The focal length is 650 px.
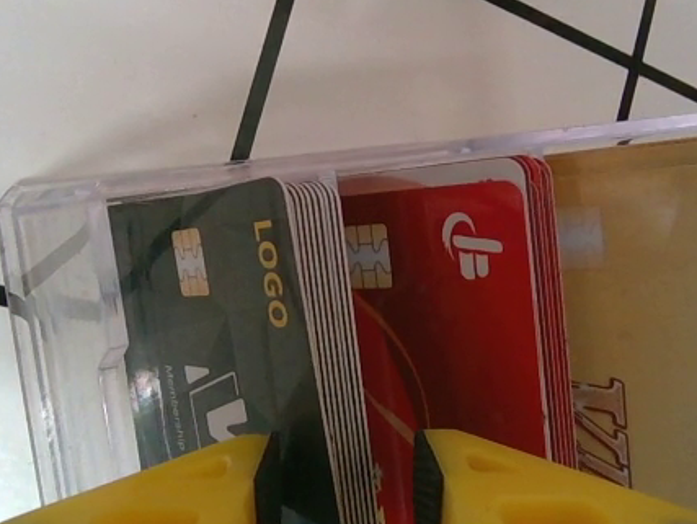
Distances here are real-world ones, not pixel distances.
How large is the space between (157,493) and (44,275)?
72 mm

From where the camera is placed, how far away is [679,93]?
186mm

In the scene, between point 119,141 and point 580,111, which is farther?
point 580,111

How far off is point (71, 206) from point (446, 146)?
8.8 cm

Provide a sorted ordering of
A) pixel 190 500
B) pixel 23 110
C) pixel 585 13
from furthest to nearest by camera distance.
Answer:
pixel 585 13, pixel 23 110, pixel 190 500

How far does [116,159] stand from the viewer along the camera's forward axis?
0.131m

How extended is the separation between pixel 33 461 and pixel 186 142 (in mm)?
72

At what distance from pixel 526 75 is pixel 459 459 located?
117 mm

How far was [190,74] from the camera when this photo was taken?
13.5 cm

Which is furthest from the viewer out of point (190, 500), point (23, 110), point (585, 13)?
point (585, 13)

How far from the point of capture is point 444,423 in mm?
100

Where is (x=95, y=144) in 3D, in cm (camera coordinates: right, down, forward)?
(-5.2, -2.4, 13.0)

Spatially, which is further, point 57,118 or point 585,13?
point 585,13

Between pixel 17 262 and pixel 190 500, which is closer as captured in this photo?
pixel 190 500

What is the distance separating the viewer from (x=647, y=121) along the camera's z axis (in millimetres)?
183

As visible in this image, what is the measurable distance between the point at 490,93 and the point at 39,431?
12.9 cm

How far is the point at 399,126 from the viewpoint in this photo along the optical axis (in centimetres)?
15.4

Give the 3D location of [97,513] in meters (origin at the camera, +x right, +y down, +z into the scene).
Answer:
(-0.027, 0.027, 0.070)

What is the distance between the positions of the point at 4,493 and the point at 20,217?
5.5 centimetres

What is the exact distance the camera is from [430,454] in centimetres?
8.4

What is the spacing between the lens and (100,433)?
0.439ft

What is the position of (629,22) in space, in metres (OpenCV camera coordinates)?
(0.079, -0.067, 0.178)

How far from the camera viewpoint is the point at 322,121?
0.147 metres
